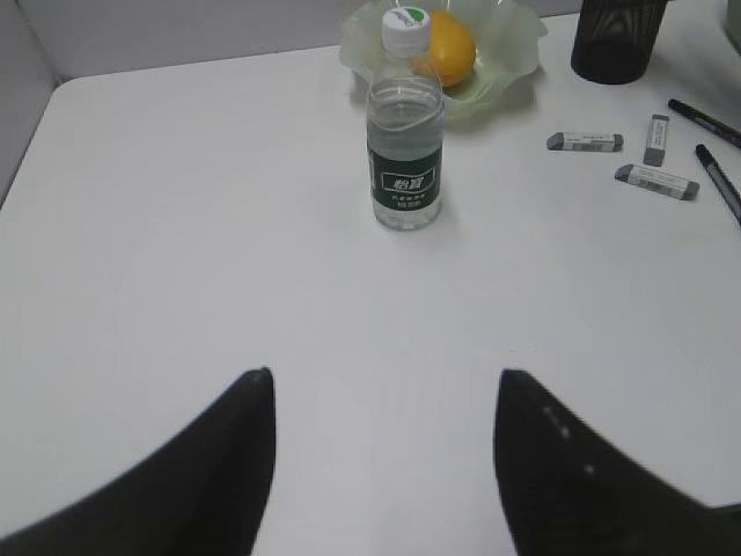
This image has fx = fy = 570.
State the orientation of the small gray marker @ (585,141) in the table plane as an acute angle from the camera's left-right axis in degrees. Approx. 8 deg
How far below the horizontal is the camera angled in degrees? Approx. 51 deg
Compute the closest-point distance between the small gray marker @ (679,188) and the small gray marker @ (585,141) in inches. Approx. 1.2 inches
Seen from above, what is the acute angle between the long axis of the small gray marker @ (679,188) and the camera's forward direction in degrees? Approx. 53 deg
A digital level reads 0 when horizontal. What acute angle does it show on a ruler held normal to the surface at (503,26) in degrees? Approx. 26 deg
